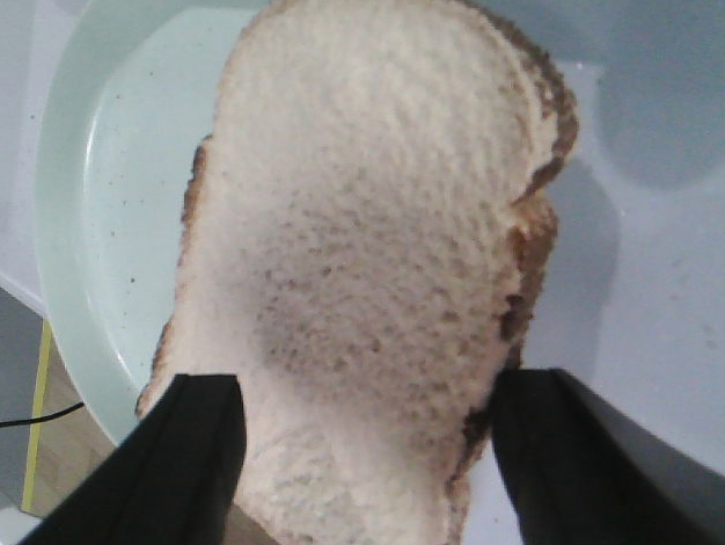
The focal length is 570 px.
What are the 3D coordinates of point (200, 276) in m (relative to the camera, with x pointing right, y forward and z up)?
(-0.046, 0.162, -0.001)

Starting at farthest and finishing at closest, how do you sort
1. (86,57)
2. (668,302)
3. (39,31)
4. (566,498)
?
(39,31)
(86,57)
(668,302)
(566,498)

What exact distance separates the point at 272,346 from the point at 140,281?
0.112 m

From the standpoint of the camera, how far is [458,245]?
11.7cm

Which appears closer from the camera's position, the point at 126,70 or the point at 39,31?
the point at 126,70

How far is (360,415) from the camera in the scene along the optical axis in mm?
133

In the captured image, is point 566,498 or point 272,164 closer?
point 566,498

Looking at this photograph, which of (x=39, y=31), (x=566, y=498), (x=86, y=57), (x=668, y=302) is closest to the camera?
(x=566, y=498)

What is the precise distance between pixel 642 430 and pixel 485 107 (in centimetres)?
6.4

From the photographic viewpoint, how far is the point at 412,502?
12.7cm

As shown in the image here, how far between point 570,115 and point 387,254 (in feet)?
0.152

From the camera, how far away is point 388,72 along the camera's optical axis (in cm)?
12.3

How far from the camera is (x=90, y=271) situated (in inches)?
9.89

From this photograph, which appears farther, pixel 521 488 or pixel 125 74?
pixel 125 74

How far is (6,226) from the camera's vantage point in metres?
0.308

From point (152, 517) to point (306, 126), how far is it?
9.2 centimetres

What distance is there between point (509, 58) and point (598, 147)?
4.6 centimetres

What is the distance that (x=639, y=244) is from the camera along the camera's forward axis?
0.138 m

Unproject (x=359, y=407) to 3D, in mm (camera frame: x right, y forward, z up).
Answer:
(-1, 133, -31)

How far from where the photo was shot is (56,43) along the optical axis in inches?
10.60

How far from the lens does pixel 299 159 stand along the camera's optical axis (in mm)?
139

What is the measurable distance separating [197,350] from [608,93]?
0.422ft

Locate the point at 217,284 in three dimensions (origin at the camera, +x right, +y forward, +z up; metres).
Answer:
(-0.041, 0.159, -0.003)
